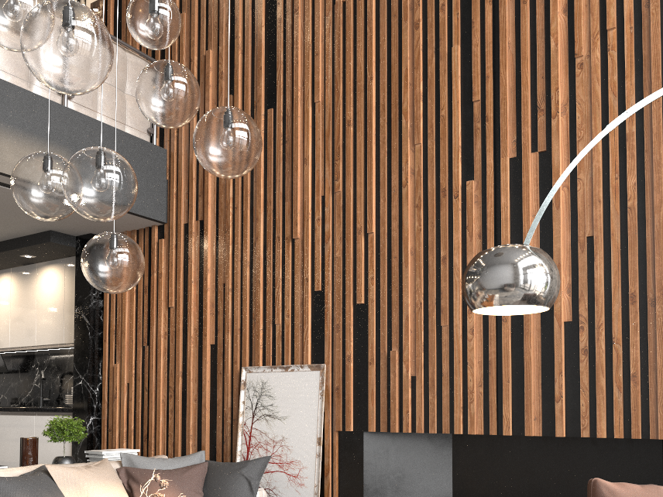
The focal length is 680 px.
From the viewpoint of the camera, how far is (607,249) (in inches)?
146

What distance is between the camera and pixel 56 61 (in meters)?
1.86

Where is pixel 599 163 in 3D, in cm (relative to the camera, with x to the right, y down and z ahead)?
(144, -44, 381)

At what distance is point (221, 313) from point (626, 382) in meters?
2.88

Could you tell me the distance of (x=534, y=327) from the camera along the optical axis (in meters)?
3.82

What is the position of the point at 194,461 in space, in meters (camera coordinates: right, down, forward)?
(-0.94, 1.43, 4.44)

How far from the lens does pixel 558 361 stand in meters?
3.68

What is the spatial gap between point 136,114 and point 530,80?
3.05 metres

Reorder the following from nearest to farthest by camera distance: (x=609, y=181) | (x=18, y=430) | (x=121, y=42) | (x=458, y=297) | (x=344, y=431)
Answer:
(x=609, y=181)
(x=458, y=297)
(x=344, y=431)
(x=121, y=42)
(x=18, y=430)

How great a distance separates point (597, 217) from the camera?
3754mm

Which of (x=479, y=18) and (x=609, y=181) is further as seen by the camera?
(x=479, y=18)

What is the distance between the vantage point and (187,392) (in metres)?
5.12

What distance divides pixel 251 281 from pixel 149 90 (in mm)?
2596

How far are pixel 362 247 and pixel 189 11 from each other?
8.75 feet

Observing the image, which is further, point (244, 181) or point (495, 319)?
point (244, 181)

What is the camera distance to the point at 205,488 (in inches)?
165

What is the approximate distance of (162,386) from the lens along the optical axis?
5.32 metres

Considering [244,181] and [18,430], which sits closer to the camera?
[244,181]

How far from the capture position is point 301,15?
205 inches

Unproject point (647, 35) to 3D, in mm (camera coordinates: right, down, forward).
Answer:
(1658, -1094, 3845)

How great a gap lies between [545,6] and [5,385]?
6.39 m

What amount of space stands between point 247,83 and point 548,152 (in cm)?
239

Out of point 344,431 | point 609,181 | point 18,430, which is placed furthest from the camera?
point 18,430
